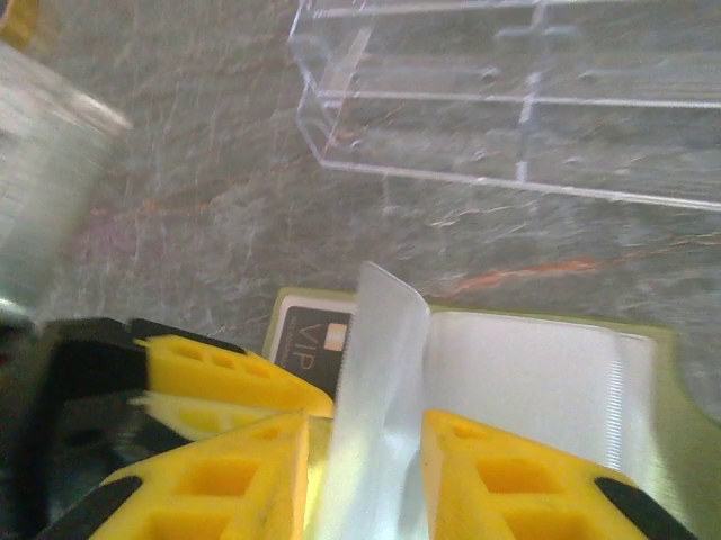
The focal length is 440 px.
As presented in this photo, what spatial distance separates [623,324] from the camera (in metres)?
0.155

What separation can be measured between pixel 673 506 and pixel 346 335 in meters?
0.120

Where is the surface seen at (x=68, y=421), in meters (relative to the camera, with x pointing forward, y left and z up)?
(0.089, 0.060, -0.032)

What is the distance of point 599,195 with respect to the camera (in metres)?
0.171

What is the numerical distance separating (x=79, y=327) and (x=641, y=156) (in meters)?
0.202

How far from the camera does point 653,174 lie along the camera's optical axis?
0.166m

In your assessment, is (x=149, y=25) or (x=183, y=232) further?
(x=149, y=25)

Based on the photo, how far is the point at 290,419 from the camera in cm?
8.4

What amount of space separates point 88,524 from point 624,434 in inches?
5.74

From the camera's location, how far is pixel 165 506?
58 millimetres

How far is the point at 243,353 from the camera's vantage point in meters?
0.152

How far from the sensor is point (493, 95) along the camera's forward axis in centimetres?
20.1

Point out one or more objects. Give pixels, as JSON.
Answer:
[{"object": "clear tray", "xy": [507, 113]}]

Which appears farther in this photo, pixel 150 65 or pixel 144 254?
pixel 150 65

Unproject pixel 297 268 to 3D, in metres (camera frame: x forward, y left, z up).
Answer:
(0.211, 0.032, -0.001)

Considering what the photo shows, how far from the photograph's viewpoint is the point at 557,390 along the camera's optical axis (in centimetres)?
14.8
